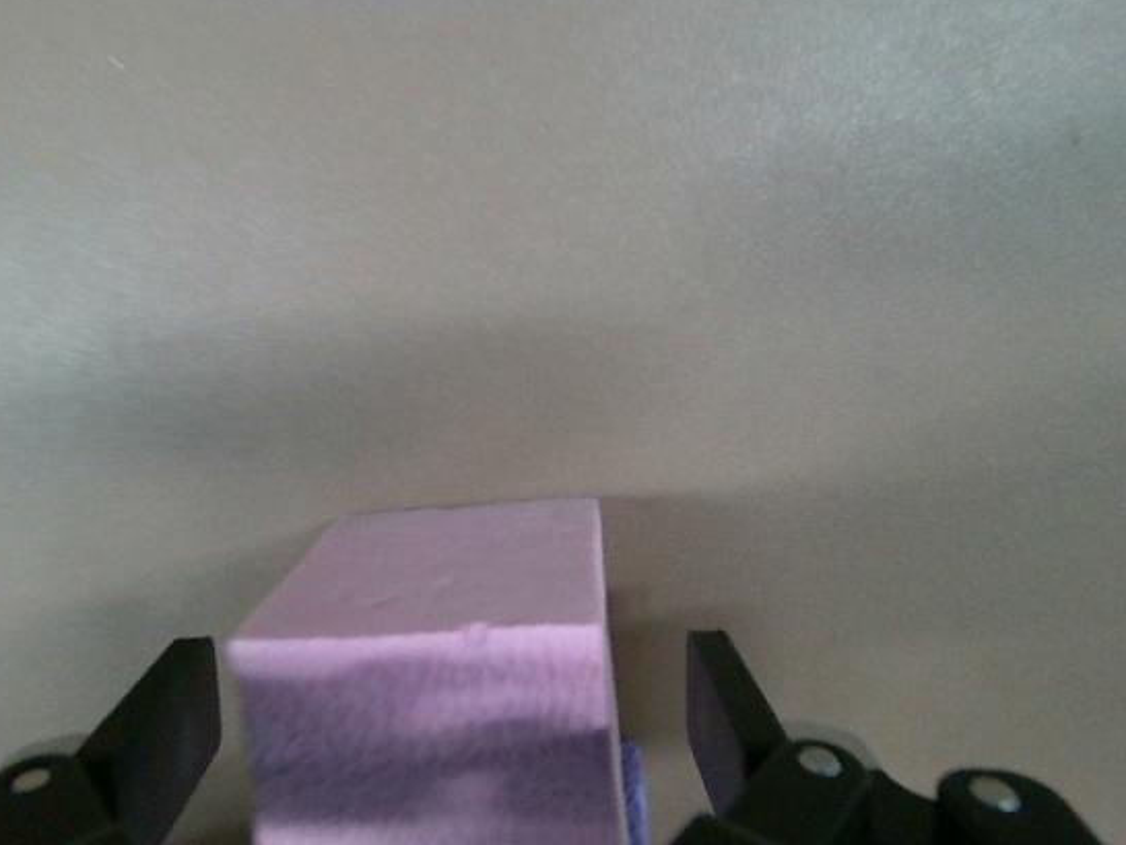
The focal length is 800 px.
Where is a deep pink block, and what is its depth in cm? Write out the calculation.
Pixel: (423, 670)
Opposite edges: (245, 696), (611, 670)
Apparent size = √((611 - 245)² + (696 - 670)²) = 367 px
Actual size ≈ 5.8 cm
Depth = focal length × actual size / apparent size = 800 × 5.8 / 367 = 12.6 cm
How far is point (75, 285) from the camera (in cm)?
18.6
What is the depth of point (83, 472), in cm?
19.2
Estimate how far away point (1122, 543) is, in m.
0.17
